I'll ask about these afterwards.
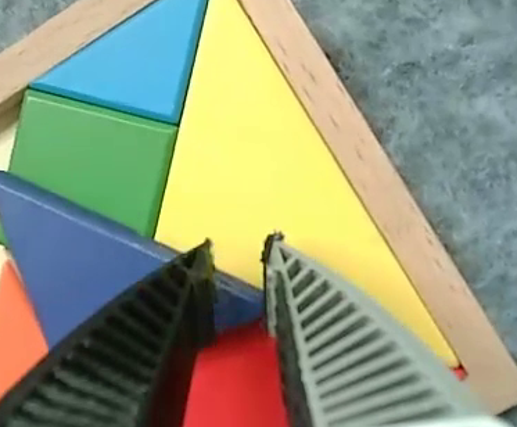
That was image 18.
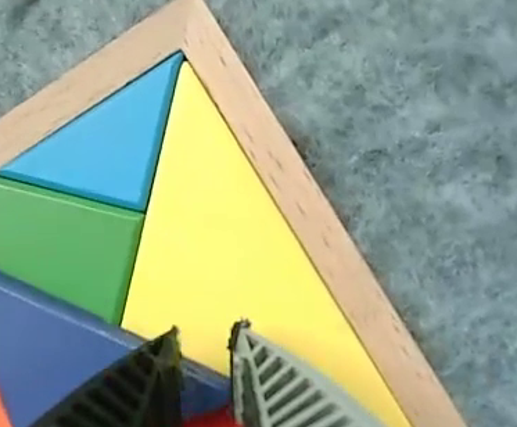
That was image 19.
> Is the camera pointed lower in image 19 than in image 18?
no
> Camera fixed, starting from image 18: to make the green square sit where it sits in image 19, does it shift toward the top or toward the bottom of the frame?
toward the bottom
